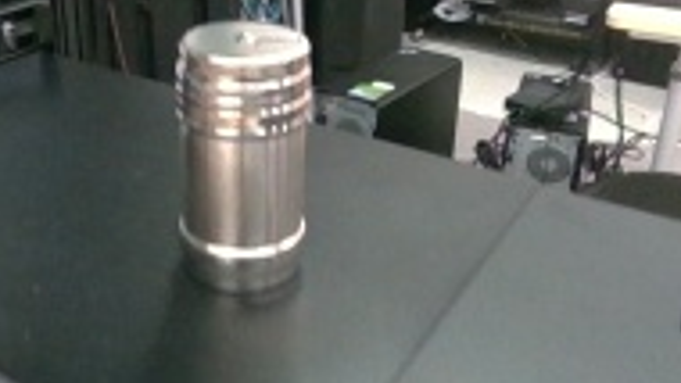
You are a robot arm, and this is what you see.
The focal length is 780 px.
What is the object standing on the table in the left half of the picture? A shiny metal canister
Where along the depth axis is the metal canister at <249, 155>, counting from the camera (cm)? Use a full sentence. The depth of the metal canister at <249, 155> is 23 cm.
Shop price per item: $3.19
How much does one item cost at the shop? One item costs $3.19.
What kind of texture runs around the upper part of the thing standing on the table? It has raised horizontal ridges ringing it near the top.
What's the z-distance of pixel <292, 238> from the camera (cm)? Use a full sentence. The depth of pixel <292, 238> is 25 cm.
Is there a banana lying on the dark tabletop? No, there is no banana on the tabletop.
